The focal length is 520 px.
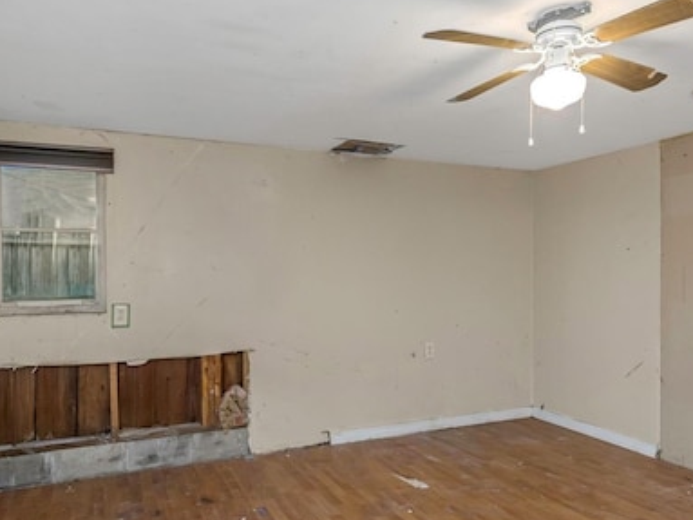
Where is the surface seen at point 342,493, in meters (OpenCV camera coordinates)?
(-0.02, 1.42, 3.18)

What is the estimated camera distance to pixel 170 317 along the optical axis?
11.8ft

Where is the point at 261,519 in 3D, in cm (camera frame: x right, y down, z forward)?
(-47, 142, 285)

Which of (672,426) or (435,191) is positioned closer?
(672,426)

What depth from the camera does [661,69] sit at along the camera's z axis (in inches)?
94.1

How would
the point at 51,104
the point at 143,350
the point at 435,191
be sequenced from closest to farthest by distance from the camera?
1. the point at 51,104
2. the point at 143,350
3. the point at 435,191

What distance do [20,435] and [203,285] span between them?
4.85ft

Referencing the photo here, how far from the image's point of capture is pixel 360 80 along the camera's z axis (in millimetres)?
2497

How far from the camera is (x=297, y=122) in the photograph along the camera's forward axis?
3217 millimetres

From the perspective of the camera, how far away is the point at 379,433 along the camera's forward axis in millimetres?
4200

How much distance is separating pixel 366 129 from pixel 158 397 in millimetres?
2359

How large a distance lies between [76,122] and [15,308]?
122 cm

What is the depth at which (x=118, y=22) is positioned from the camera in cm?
188

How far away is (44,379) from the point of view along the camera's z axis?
3.39 m

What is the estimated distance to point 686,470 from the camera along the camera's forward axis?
11.5ft

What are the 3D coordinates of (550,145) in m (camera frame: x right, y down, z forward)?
(1.51, -0.84, 3.87)

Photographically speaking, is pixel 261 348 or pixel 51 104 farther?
pixel 261 348

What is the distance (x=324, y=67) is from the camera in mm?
2335

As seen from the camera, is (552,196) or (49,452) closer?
(49,452)

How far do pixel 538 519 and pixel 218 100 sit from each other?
2852mm

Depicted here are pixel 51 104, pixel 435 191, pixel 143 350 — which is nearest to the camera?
pixel 51 104

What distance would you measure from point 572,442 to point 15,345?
4017mm

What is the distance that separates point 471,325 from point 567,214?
1.26 metres
